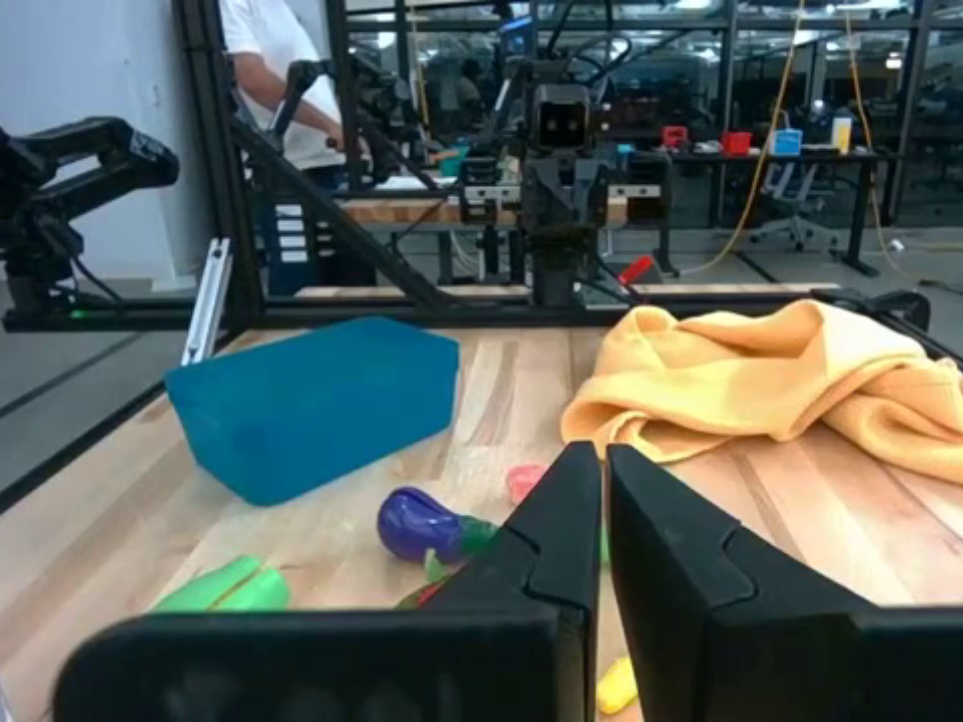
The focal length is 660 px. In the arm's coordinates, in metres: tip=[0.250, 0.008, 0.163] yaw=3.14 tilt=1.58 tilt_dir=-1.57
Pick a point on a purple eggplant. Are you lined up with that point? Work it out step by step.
Purple eggplant: at (422, 524)
Where the gripper would land if it went straight down: below the image
Error right in the image ≈ -0.083 m
Error up in the image ≈ 0.210 m
Image right, in the arm's axes = (cos(yaw), sin(yaw)) = (cos(3.14), sin(3.14)) = (-1.000, 0.002)
Image up, in the arm's axes = (-sin(yaw), cos(yaw)) = (-0.002, -1.000)
Move = error right · image right + error up · image up = -0.083 · (-1.000, 0.002) + 0.210 · (-0.002, -1.000) = (0.083, -0.210) m
Goal = tip + move = (0.250, 0.008) + (0.083, -0.210) = (0.333, -0.202) m
Length of the move = √(0.083² + (-0.210)²) = 0.226 m
Lined up (within 0.02 m)? 0.226 ≥ 0.02, so no
